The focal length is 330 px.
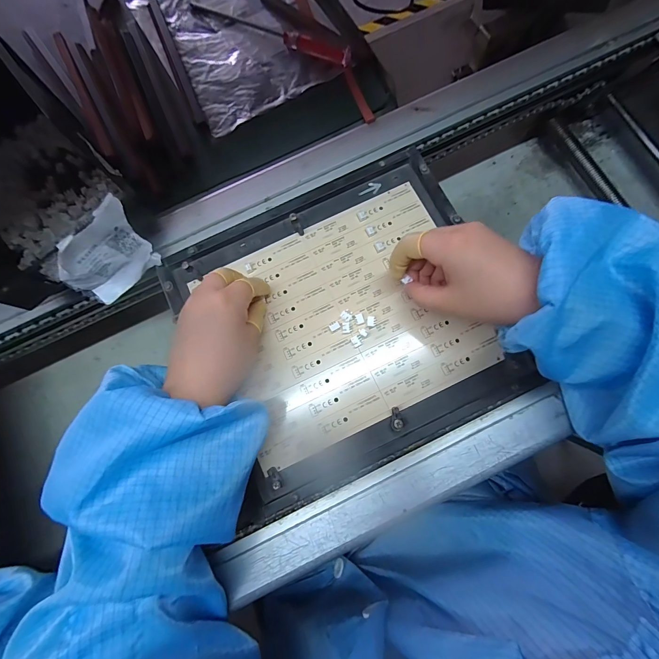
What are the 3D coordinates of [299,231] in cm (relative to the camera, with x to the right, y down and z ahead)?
(-3.1, -10.3, 34.8)

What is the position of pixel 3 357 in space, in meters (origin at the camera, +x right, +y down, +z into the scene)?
(-0.371, 0.033, 0.376)

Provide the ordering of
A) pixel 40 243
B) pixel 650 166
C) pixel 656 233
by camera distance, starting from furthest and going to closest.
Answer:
pixel 650 166 → pixel 40 243 → pixel 656 233

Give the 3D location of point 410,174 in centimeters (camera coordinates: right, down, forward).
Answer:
(8.8, -16.7, 35.9)

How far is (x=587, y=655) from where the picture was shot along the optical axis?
17.3cm

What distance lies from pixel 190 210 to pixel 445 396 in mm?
330

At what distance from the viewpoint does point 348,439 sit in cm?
30.4

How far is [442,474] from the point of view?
0.280 m

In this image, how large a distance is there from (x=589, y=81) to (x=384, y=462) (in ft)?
1.676

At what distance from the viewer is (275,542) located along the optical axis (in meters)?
0.276

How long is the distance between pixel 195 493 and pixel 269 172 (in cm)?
31.6

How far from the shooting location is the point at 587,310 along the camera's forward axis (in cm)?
22.0

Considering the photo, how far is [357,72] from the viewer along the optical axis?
38.6 centimetres

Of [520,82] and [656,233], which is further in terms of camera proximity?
[520,82]

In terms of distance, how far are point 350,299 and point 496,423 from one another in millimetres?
178

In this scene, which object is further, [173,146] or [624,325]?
[173,146]

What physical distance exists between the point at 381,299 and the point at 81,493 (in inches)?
10.84

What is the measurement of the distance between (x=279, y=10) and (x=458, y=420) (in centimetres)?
52.4

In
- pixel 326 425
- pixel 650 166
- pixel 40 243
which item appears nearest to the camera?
pixel 326 425

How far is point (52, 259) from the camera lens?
288 mm

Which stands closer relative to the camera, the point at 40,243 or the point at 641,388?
the point at 641,388

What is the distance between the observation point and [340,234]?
1.148ft

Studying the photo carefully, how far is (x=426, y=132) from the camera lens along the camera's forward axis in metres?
0.361
